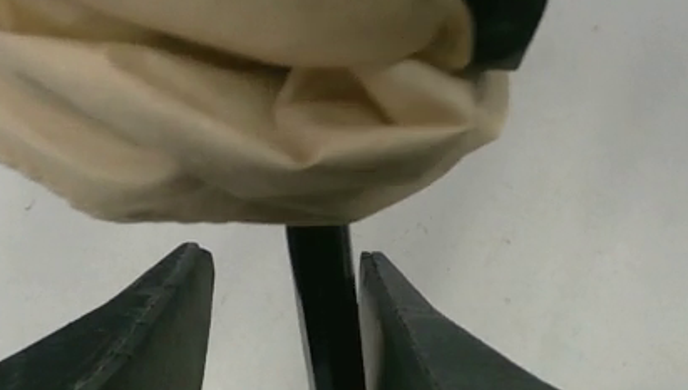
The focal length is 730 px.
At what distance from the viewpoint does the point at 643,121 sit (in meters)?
0.51

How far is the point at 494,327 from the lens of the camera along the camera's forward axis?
0.44 m

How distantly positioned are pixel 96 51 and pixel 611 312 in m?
0.43

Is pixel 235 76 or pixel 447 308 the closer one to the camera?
pixel 235 76

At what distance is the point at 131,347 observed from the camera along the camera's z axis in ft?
0.29

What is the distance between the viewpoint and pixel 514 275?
1.499ft

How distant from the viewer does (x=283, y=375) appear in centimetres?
42.0

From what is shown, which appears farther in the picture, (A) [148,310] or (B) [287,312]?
(B) [287,312]

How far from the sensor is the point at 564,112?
1.651 feet

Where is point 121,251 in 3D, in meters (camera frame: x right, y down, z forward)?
(-0.137, 0.035, 0.438)

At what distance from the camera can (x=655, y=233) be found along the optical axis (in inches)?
18.75

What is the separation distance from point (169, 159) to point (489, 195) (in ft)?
1.32

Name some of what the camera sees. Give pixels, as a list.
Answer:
- thin black shaft (328, 342)

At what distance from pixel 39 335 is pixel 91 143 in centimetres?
36.5

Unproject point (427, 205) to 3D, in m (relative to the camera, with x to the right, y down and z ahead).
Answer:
(0.053, 0.006, 0.468)

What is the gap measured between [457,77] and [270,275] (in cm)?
36.8

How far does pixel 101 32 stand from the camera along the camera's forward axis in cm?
8.5

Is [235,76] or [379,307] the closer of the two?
[235,76]
